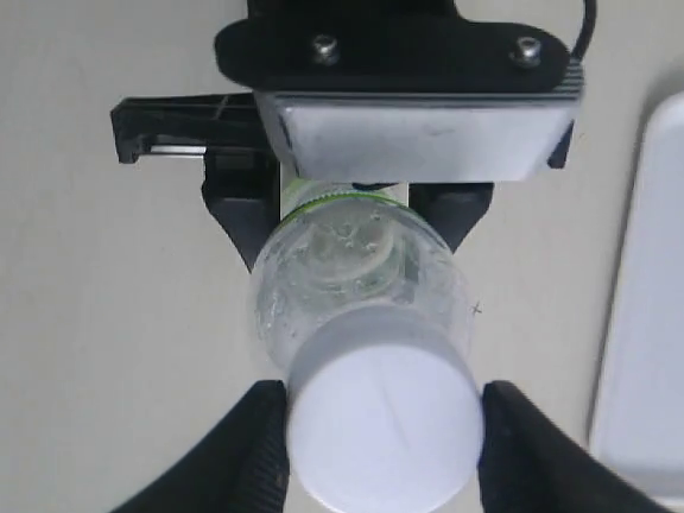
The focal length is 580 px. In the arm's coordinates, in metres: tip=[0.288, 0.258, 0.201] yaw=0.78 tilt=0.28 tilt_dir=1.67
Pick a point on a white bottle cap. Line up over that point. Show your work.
White bottle cap: pixel (382, 429)
Going straight down, the gripper lands at: (304, 266)
Gap right in the image ≈ -0.004 m
Gap up in the image ≈ 0.008 m (measured in the arm's xy plane; from this camera angle, the point appears below the landing spot)
Image right, in the arm's axes = (cos(yaw), sin(yaw)) = (cos(0.78), sin(0.78)) = (0.711, 0.703)
Image up, in the arm's axes = (-sin(yaw), cos(yaw)) = (-0.703, 0.711)
Move = gap right * image right + gap up * image up = -0.004 * (0.711, 0.703) + 0.008 * (-0.703, 0.711) = (-0.008, 0.003) m
New position = tip + move = (0.288, 0.258) + (-0.008, 0.003) = (0.280, 0.261) m
Length of the move = sqrt((-0.008)^2 + 0.003^2) = 0.009 m
Already lined up (within 0.02 m)? 0.009 < 0.02, so yes
